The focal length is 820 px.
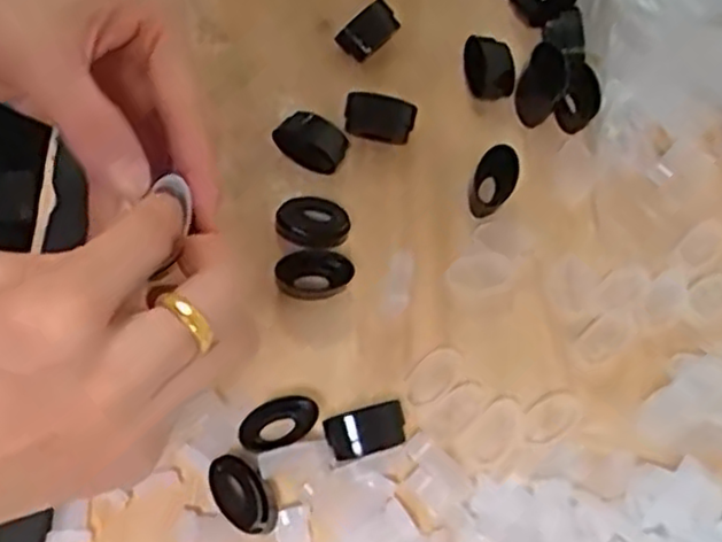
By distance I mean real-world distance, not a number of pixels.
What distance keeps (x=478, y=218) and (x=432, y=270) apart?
0.126 ft

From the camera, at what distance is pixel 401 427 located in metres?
0.35

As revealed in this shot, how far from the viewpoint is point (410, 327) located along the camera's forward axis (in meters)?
0.37

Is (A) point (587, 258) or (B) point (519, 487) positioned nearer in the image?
(B) point (519, 487)

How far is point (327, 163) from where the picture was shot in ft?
1.27

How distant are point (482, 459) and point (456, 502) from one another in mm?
23

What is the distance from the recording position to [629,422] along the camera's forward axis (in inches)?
14.55

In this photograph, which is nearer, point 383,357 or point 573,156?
point 383,357

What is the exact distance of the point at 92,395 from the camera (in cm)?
20.9

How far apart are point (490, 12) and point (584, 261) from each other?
0.15 m

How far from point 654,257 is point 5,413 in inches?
12.04

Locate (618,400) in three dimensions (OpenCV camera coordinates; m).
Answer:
(0.116, 0.058, 0.374)

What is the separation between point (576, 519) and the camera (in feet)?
1.14

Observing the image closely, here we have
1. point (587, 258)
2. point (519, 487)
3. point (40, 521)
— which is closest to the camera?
point (40, 521)

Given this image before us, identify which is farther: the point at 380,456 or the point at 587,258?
the point at 587,258

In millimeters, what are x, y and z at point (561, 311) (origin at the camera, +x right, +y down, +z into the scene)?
(93, 19, 383)

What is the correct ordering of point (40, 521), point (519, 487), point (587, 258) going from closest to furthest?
point (40, 521), point (519, 487), point (587, 258)

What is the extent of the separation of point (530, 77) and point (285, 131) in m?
0.12

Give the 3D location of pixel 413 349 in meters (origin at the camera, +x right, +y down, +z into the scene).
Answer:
(0.024, 0.036, 0.370)

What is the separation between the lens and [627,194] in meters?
0.41

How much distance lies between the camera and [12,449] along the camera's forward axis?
210mm

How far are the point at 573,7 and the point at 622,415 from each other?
0.686ft

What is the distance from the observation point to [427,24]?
0.44 metres
